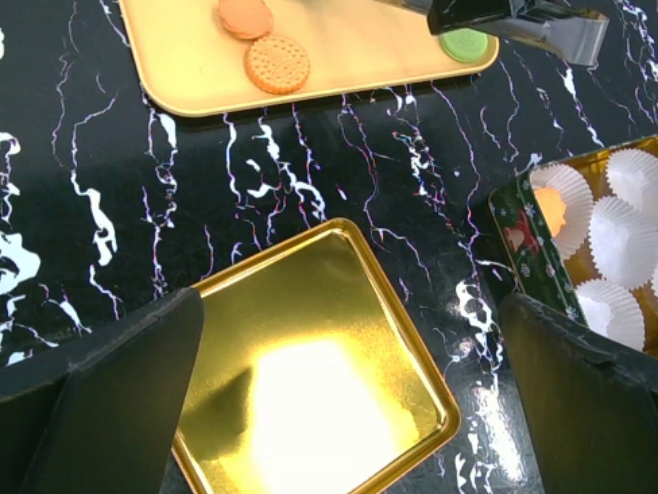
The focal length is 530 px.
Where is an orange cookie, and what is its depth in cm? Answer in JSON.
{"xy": [274, 61], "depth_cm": 39.6}
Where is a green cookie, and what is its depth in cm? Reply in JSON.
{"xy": [467, 45], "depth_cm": 46.2}
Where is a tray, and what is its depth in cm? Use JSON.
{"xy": [320, 398], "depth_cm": 35.3}
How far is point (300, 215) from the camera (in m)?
0.385
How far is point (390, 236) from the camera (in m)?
0.403
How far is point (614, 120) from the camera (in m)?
0.509
